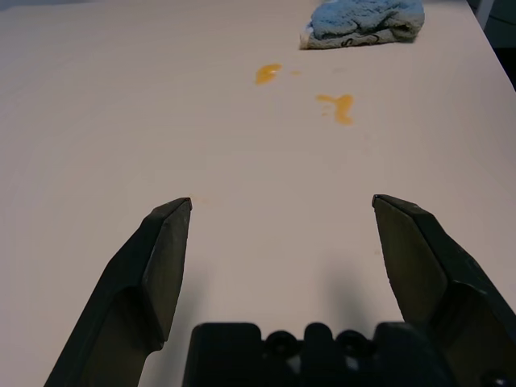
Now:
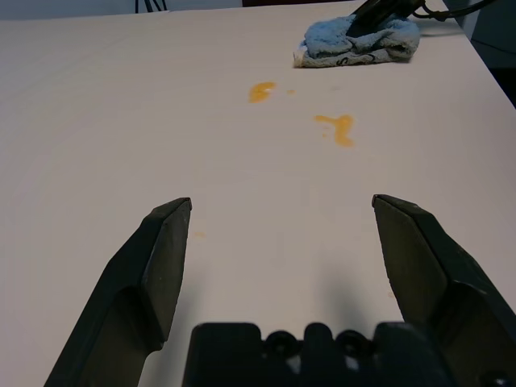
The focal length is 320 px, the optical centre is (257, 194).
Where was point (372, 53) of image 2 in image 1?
[377, 34]
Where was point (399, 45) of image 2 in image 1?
[403, 25]
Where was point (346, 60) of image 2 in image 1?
[350, 40]
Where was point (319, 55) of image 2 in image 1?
[324, 36]
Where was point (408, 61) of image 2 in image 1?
[412, 41]
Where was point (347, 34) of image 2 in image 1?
[352, 15]
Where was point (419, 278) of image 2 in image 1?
on the gripper
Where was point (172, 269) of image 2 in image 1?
on the gripper
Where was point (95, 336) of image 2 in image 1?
on the gripper
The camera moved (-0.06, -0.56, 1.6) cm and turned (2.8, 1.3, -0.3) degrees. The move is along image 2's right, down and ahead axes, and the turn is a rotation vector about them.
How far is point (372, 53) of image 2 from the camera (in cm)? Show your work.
Same point in image 1: (377, 34)
Lens distortion: small
Without the rotation = (377, 34) rotated by (-2.8, -1.3, 0.3) degrees = (367, 55)
Parallax in x = 367 - 372 = -5 px, too small to triangulate
Depth: about 38.5 cm
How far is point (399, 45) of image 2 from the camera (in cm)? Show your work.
Same point in image 1: (403, 25)
Lens distortion: small
Without the rotation = (403, 25) rotated by (-2.8, -1.3, 0.3) degrees = (392, 47)
Parallax in x = 392 - 399 = -7 px, too small to triangulate
Depth: about 38.2 cm
